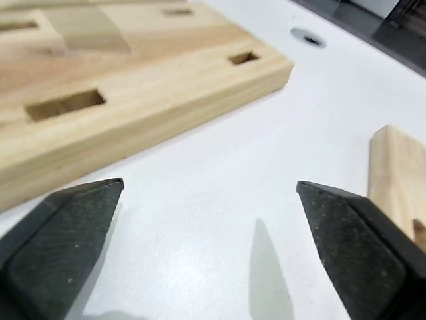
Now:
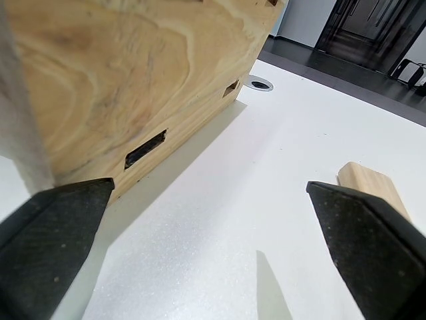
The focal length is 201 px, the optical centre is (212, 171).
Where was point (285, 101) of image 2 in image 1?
[336, 61]
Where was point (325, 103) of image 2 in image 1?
[379, 72]
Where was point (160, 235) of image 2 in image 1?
[192, 151]
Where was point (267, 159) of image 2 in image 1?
[301, 112]
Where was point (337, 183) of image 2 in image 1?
[367, 148]
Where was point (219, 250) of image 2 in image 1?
[240, 173]
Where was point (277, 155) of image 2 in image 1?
[312, 111]
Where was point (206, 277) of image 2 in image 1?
[225, 188]
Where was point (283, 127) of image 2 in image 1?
[326, 87]
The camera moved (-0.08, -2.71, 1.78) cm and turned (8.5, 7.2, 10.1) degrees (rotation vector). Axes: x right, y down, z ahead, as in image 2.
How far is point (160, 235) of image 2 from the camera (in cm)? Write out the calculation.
Match in image 1: (192, 151)
Lens distortion: small
With the camera's turn undone = (192, 151) rotated by (-8.5, -7.2, -10.1) degrees = (166, 187)
Shift in y = 187 - 235 = -48 px
Pixels from centre = 187 - 171 = 16 px
Depth = (focal length * move down - pixels from centre * move ahead) / shift = (201 * (-2.71) - 16 * 1.78) / (-48) = (-544.71 - 28.48) / (-48) = -573.19 / (-48) = 11.9 cm
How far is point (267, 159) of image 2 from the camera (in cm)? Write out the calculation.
Match in image 1: (301, 112)
Lens distortion: small
With the camera's turn undone = (301, 112) rotated by (-8.5, -7.2, -10.1) degrees = (262, 134)
Shift in y = 134 - 159 = -25 px
Pixels from centre = 134 - 171 = -37 px
Depth = (focal length * move down - pixels from centre * move ahead) / shift = (201 * (-2.71) - (-37) * 1.78) / (-25) = (-544.71 - (-65.86)) / (-25) = -478.85 / (-25) = 19.2 cm
